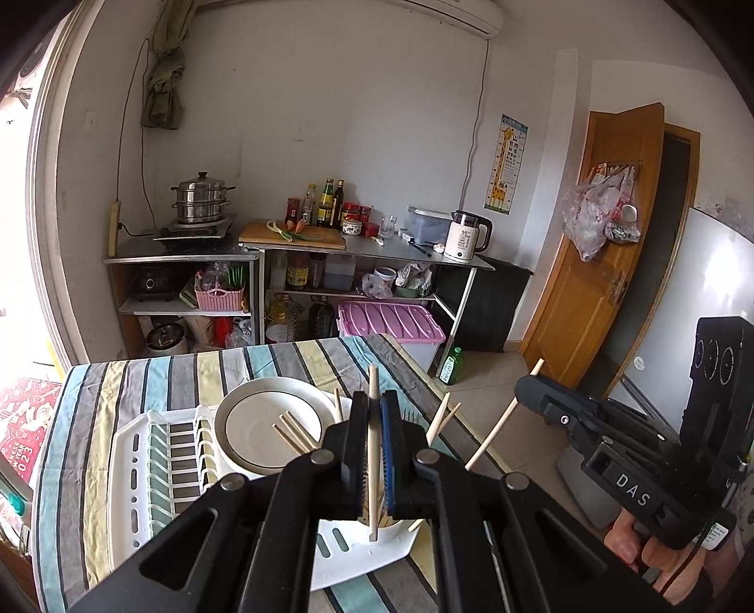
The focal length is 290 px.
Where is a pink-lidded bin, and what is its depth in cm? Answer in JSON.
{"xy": [391, 321], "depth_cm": 152.1}
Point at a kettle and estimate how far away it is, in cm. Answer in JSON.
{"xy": [466, 237], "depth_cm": 125.9}
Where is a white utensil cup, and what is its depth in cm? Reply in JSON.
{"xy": [384, 534], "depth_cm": 24.3}
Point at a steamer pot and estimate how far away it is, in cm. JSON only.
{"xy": [201, 198], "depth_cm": 98.0}
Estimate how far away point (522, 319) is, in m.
1.981
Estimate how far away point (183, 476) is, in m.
0.277
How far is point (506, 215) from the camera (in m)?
1.749
